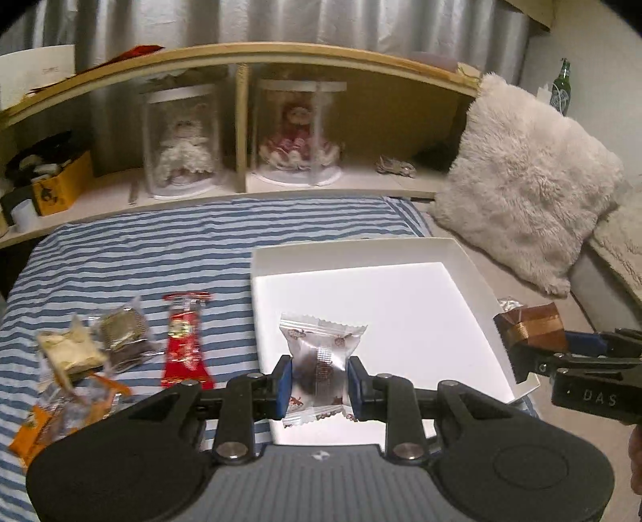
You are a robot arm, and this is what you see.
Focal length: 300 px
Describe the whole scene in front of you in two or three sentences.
Black gripper jaws reach over a shallow white box, with a small wrapped item between them. Several packaged snacks lie to the left on a blue and white striped cloth. Behind are a curved wooden shelf with two dolls in clear cases and a fluffy pale cushion.

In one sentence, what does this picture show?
It shows a black gripper with a small packaged item over an open white box, beside other wrapped snacks on a striped cloth.

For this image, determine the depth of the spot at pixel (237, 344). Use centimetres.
34.2

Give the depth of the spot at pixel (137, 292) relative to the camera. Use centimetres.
36.0

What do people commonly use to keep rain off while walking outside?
An umbrella or raincoat

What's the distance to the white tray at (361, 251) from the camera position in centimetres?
43.0

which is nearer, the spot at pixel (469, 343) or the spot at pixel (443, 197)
spot at pixel (469, 343)

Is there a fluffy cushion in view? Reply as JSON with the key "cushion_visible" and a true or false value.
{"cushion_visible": true}

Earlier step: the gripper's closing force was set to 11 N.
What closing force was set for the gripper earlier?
The closing force was set to 11 N.

